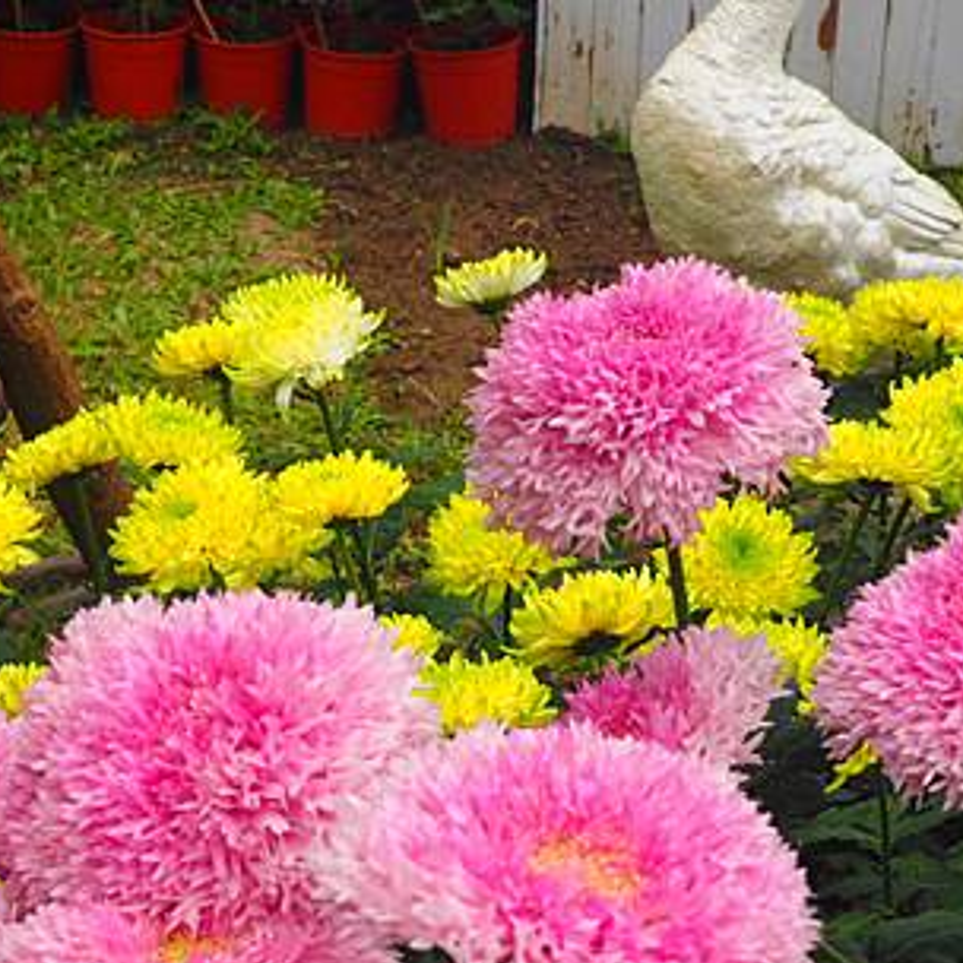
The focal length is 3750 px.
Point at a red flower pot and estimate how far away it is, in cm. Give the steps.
Position in the image: (470, 90)
Endpoints: (413, 36), (514, 131)
Span in the image = √((514 − 413)² + (131 − 36)²) = 139 px
Actual span ≈ 16.8 cm
Distance = focal length × actual span / span in the image = 3750 × 16.8 / 139 = 453.2 cm
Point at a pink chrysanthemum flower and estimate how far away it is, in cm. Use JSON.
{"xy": [593, 898], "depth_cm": 133.5}
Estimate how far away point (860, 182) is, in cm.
351.9
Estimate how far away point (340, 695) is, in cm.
139.9
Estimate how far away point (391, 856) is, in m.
1.336
